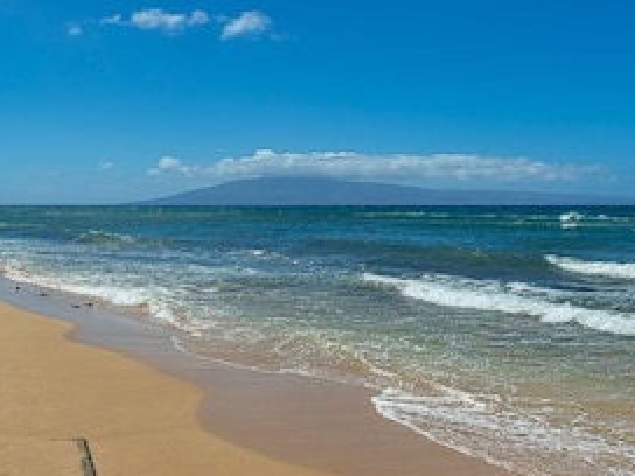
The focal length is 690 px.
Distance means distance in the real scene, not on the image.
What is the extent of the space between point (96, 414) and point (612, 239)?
120 feet

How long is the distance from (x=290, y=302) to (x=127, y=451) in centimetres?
1013

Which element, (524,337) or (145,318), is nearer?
(524,337)

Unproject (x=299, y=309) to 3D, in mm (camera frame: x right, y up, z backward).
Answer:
(-351, -1610, -15917)

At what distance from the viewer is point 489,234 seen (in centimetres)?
4471

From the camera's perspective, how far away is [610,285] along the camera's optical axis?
64.9 ft

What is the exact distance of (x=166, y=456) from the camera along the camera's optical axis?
6.86 m

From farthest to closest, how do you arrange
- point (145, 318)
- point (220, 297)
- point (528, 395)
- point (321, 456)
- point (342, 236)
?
1. point (342, 236)
2. point (220, 297)
3. point (145, 318)
4. point (528, 395)
5. point (321, 456)

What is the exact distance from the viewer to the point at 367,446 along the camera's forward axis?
722 centimetres

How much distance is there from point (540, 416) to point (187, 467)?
407 cm

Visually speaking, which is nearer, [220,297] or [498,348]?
[498,348]

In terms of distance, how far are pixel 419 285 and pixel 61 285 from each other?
10493mm

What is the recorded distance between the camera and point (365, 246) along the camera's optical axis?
3556cm

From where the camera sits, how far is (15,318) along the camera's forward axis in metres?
14.6

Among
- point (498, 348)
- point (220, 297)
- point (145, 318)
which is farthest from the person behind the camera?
point (220, 297)

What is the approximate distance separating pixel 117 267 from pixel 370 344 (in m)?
16.5

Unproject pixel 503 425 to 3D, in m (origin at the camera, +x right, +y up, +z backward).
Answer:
(2.10, -2.09, -7.69)

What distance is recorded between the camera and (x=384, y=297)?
57.7 ft

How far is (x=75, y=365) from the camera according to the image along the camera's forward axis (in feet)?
34.7

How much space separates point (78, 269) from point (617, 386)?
20656 mm

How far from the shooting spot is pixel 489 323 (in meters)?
13.9

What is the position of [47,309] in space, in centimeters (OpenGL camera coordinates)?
(-612, -160, -1634)
